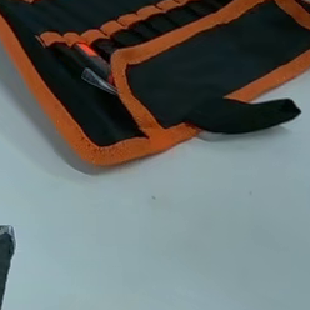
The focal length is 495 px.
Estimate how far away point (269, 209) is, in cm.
21.6
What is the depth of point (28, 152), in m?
0.236
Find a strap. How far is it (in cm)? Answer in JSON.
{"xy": [244, 114], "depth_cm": 24.8}
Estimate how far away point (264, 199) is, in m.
0.219
